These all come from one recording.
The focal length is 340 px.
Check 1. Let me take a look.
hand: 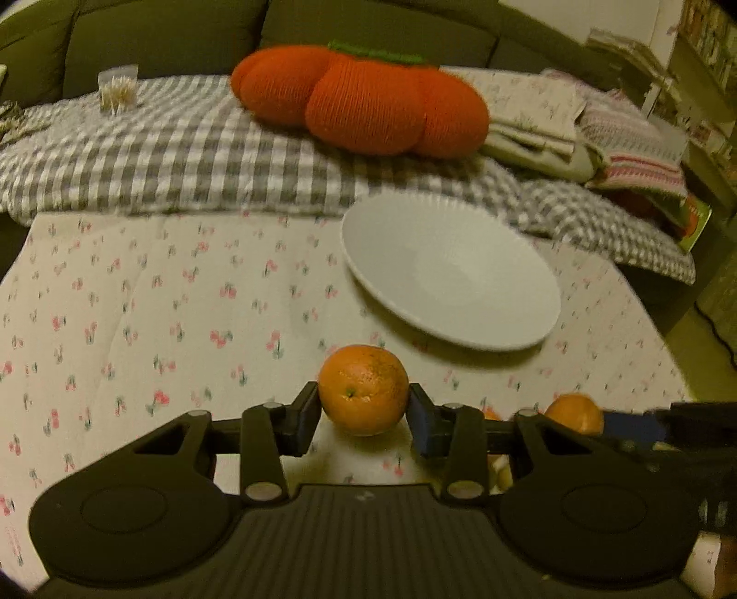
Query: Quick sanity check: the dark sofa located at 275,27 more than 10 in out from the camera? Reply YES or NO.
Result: YES.
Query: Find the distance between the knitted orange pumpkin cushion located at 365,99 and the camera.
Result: Roughly 11.9 in.
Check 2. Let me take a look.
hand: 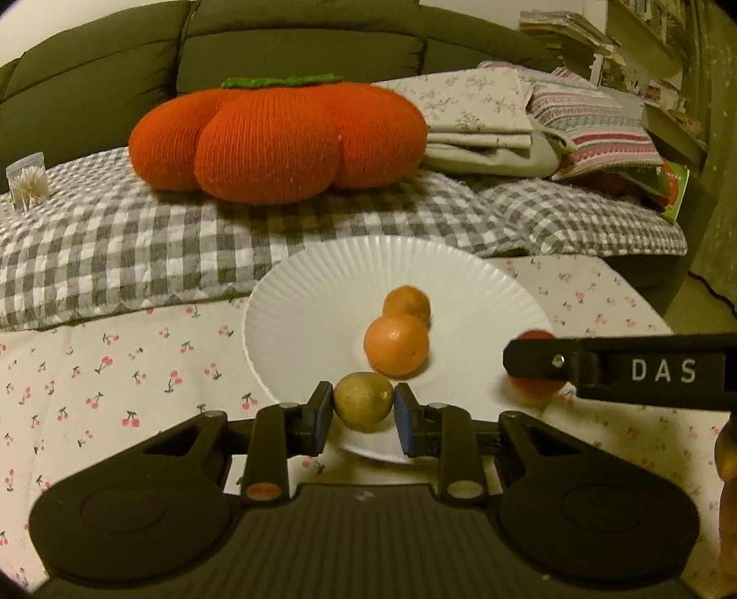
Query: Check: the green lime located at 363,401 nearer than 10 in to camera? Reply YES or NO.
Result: YES.
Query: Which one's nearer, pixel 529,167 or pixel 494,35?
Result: Pixel 529,167.
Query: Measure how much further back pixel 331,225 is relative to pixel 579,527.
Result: Roughly 10.7 in.
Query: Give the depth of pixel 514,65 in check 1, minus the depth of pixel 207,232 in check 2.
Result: 16.5 in.
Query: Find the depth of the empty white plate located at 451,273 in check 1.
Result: Roughly 13.1 in.
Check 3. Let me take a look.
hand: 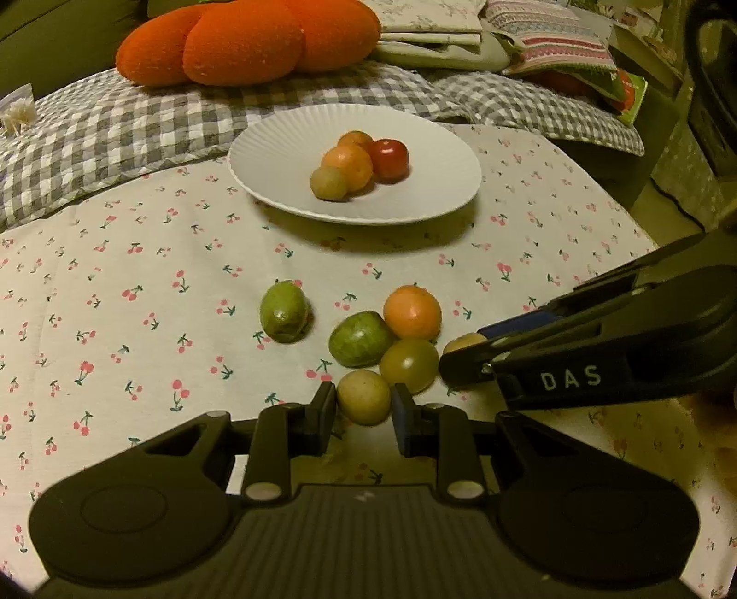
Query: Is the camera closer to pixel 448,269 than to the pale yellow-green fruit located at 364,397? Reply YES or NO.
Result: NO.
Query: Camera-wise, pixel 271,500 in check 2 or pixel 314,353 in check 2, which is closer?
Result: Pixel 271,500 in check 2.
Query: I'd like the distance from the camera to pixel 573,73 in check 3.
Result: Roughly 19.1 in.
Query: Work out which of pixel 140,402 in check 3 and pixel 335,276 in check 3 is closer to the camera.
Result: Pixel 140,402 in check 3.
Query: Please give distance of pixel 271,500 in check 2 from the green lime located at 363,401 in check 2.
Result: Roughly 3.4 in.
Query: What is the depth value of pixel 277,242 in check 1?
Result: Roughly 12.3 in.
